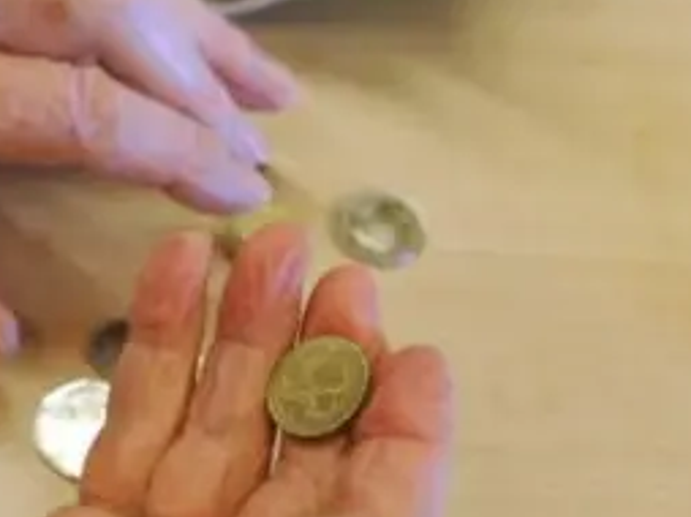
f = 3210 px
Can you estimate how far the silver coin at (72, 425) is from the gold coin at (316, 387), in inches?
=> 2.6 inches.
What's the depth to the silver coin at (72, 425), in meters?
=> 0.755 meters.
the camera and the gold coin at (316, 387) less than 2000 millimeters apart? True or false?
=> True.
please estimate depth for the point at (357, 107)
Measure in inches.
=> 31.8 inches.
